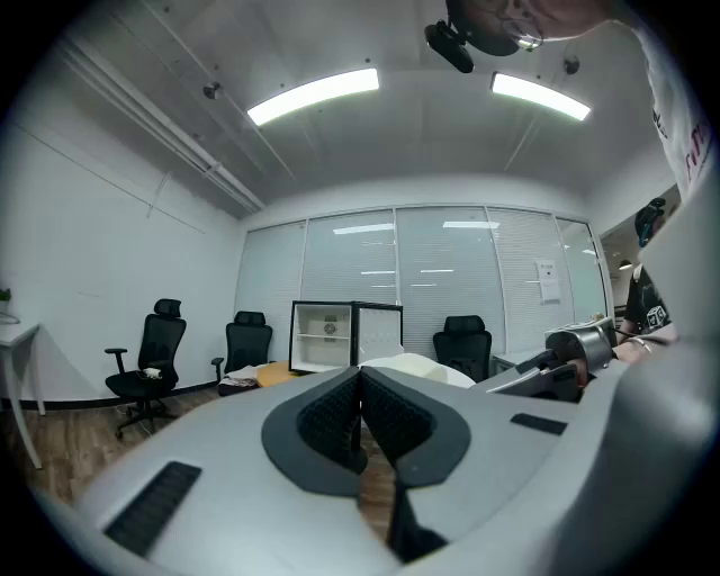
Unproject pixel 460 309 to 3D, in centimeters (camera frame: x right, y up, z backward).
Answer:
(95.8, -22.9, -145.6)

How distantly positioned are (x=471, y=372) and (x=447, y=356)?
24.4 centimetres

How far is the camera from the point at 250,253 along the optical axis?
86.53 inches

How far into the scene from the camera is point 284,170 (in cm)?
237.1

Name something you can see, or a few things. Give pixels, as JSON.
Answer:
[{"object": "fridge", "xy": [327, 336]}, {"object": "plate", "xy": [411, 366]}]

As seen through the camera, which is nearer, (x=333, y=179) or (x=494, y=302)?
(x=494, y=302)

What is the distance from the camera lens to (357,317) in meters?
0.955

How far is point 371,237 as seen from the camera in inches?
71.55

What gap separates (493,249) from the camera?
4.897 feet

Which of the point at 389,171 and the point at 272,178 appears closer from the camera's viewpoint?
the point at 389,171

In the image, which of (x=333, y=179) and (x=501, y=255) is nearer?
(x=501, y=255)

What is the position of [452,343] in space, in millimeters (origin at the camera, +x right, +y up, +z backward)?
(787, -489, -1283)

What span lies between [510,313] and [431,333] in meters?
0.830

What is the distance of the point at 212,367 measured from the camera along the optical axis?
1.691 meters

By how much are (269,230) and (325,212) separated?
0.892m

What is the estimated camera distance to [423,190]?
1802 mm

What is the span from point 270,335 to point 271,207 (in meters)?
1.875

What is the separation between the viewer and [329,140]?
203.0 cm
